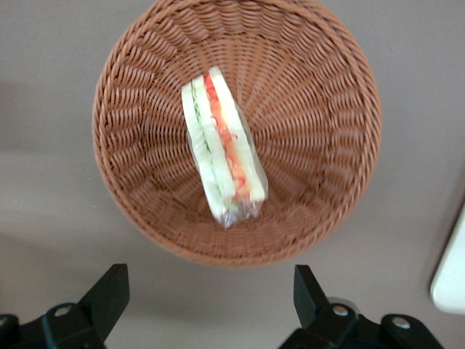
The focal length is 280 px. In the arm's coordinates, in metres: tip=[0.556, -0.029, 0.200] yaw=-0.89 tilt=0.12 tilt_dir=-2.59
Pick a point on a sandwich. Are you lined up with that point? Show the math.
Sandwich: pixel (221, 145)
Where the gripper would land: (220, 217)
Error right in the image ~ 0.000 m
Error up in the image ~ 0.054 m
Image right, in the arm's axes = (cos(yaw), sin(yaw)) = (cos(-0.89), sin(-0.89)) = (0.629, -0.777)
Image up, in the arm's axes = (-sin(yaw), cos(yaw)) = (0.777, 0.629)
Move = error right * image right + error up * image up = 0.000 * (0.629, -0.777) + 0.054 * (0.777, 0.629) = (0.042, 0.034) m
Goal = tip + move = (0.556, -0.029) + (0.042, 0.034) = (0.598, 0.005) m
Length of the move = sqrt(0.042**2 + 0.034**2) = 0.054 m
Lined up (within 0.02 m)? 0.054 >= 0.02, so no
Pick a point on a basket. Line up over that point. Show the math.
Basket: pixel (319, 95)
Where the gripper would land: (220, 217)
Error right in the image ~ 0.106 m
Error up in the image ~ 0.096 m
Image right, in the arm's axes = (cos(yaw), sin(yaw)) = (cos(-0.89), sin(-0.89)) = (0.629, -0.777)
Image up, in the arm's axes = (-sin(yaw), cos(yaw)) = (0.777, 0.629)
Move = error right * image right + error up * image up = 0.106 * (0.629, -0.777) + 0.096 * (0.777, 0.629) = (0.141, -0.022) m
Goal = tip + move = (0.556, -0.029) + (0.141, -0.022) = (0.697, -0.051) m
Length of the move = sqrt(0.141**2 + (-0.022)**2) = 0.143 m
Already lined up (within 0.02 m)? 0.143 >= 0.02, so no
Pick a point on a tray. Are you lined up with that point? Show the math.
Tray: pixel (452, 281)
Where the gripper would land: (220, 217)
Error right in the image ~ 0.317 m
Error up in the image ~ -0.157 m
Image right, in the arm's axes = (cos(yaw), sin(yaw)) = (cos(-0.89), sin(-0.89)) = (0.629, -0.777)
Image up, in the arm's axes = (-sin(yaw), cos(yaw)) = (0.777, 0.629)
Move = error right * image right + error up * image up = 0.317 * (0.629, -0.777) + (-0.157) * (0.777, 0.629) = (0.077, -0.345) m
Goal = tip + move = (0.556, -0.029) + (0.077, -0.345) = (0.633, -0.374) m
Length of the move = sqrt(0.077**2 + (-0.345)**2) = 0.353 m
Lined up (within 0.02 m)? 0.353 >= 0.02, so no
